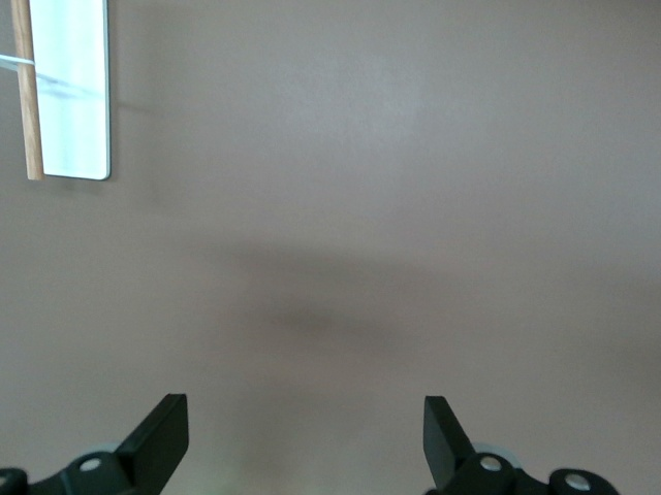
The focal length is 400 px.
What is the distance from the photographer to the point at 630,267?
51.7cm

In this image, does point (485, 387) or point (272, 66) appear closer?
point (272, 66)

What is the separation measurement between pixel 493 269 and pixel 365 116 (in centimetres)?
25.9

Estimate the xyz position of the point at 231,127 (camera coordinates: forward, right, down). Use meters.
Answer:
(0.505, -0.129, -0.158)

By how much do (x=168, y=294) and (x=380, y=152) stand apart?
1.138 ft

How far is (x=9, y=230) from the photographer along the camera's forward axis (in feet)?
1.80

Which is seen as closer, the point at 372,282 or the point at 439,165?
the point at 439,165

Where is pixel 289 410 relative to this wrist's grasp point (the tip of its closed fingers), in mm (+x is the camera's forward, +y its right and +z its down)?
(421, -54, 171)

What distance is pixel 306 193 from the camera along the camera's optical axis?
1.698 feet

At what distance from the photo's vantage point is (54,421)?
0.61 m

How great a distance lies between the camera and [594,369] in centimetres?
54.9

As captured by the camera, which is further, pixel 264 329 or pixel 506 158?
pixel 264 329

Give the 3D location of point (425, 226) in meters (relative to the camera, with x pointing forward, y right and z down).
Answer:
(0.519, 0.118, -0.033)

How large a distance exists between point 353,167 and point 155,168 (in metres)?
0.26

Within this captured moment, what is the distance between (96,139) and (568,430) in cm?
76.1

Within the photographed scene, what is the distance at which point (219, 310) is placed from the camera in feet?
1.83

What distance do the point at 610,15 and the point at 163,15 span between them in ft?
1.72

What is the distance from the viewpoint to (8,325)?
0.58 metres

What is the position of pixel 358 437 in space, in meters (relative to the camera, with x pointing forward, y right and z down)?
(0.589, 0.037, 0.275)

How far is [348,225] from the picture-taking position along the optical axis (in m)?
0.52

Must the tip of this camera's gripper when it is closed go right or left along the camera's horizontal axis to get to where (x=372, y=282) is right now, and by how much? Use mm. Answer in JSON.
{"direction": "right", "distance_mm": 62}

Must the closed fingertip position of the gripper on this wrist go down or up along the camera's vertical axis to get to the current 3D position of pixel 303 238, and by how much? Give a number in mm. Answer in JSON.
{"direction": "up", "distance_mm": 80}

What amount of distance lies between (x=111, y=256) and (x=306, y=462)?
1.359 feet

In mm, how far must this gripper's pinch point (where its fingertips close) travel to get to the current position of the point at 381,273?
380

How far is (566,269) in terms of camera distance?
521 millimetres
